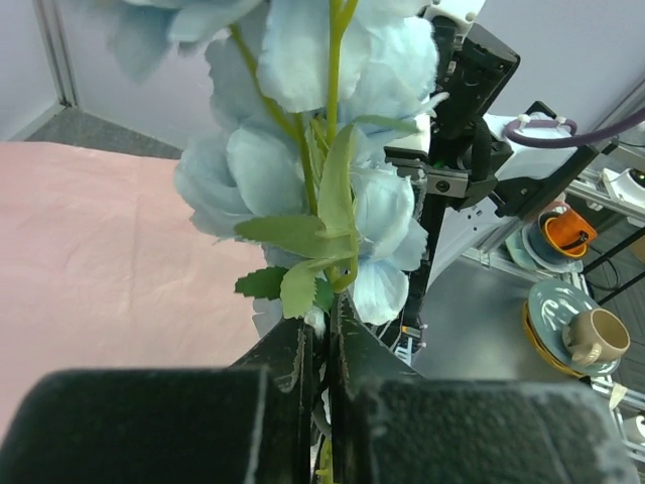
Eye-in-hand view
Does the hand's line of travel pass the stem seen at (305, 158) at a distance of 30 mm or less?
No.
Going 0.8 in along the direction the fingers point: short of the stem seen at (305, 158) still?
No.
